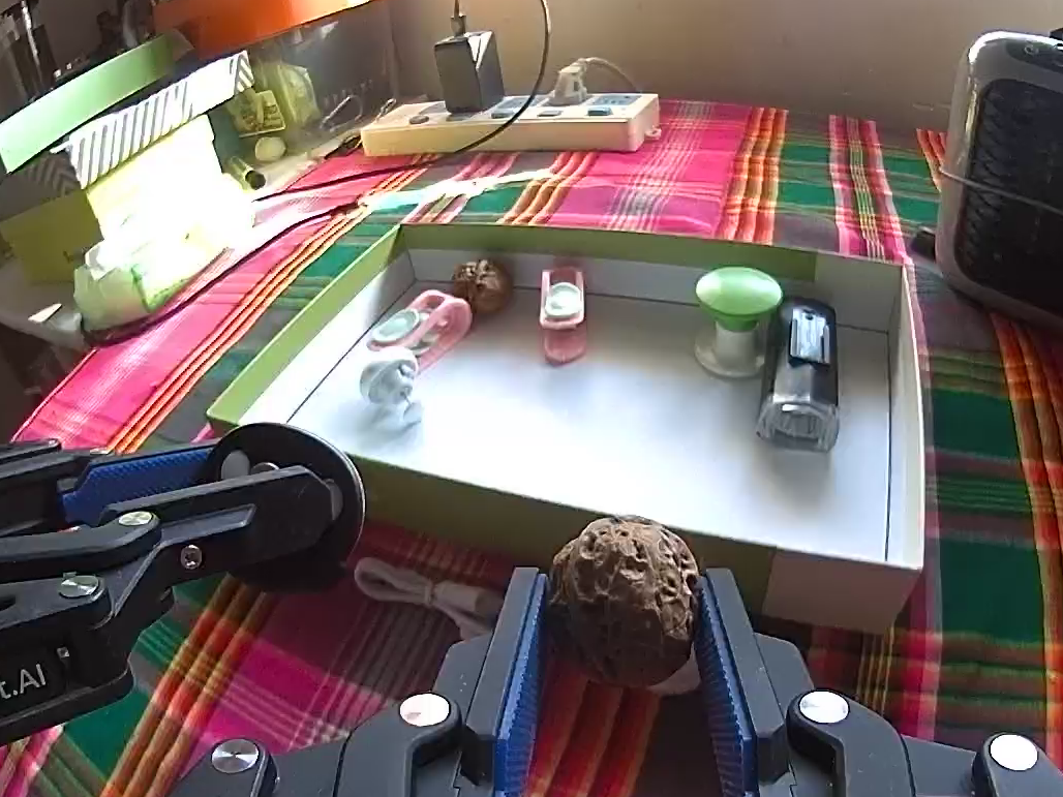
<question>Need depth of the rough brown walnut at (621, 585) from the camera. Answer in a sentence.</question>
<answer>Its depth is about 4.0 inches.</answer>
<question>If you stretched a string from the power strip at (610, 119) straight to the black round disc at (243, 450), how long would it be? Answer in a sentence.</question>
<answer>I'd say 14.6 inches.</answer>
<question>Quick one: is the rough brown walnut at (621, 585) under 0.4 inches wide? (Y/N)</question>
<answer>N</answer>
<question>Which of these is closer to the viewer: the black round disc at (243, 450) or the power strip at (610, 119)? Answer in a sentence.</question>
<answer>The black round disc is in front.</answer>
